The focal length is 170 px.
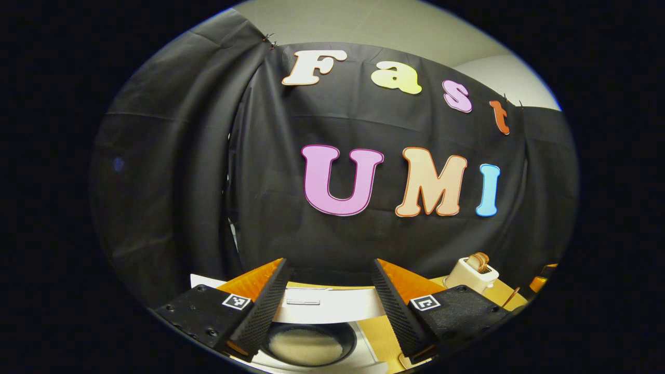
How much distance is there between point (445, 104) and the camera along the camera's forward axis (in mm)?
531

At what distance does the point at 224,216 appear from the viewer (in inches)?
22.01

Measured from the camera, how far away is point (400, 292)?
83 mm

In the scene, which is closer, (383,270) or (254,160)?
(383,270)

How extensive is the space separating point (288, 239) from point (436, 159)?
0.682 meters

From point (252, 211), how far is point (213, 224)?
17.3 cm

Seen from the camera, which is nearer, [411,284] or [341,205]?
[411,284]

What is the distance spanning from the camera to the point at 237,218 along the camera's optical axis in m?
0.594

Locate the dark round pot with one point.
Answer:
(309, 343)

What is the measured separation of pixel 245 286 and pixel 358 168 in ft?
1.739

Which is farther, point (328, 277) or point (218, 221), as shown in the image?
point (328, 277)

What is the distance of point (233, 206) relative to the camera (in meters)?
0.583

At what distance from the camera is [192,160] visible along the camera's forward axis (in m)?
0.395

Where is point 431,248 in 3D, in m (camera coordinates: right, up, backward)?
(0.429, -0.288, -0.578)

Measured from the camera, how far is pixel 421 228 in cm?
57.4

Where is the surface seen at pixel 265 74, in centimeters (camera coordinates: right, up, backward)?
(-32.9, 64.4, -58.4)

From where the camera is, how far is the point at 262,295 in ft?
0.257

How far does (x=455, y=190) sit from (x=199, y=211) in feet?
3.204
